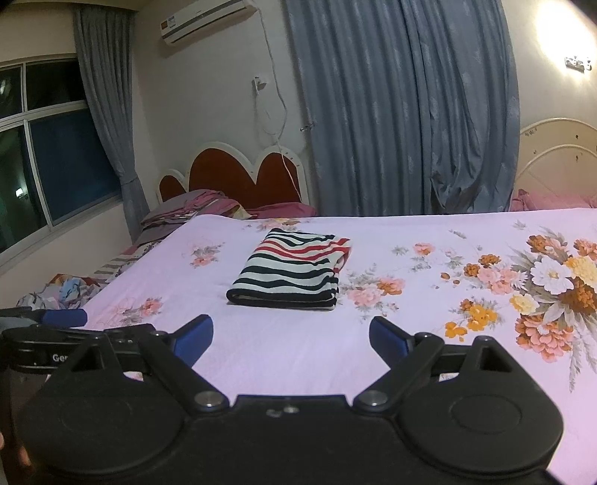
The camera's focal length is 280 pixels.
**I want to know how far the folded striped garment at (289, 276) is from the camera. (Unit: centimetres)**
About 58.5 cm

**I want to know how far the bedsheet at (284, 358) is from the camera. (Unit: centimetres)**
About 40.7 cm

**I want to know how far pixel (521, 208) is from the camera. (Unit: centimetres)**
About 135.5 cm

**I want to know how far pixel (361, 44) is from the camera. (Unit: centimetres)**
About 136.2 cm

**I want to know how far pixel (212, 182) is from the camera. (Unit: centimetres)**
About 213.2 cm

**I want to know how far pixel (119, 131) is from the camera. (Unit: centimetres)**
About 180.7 cm

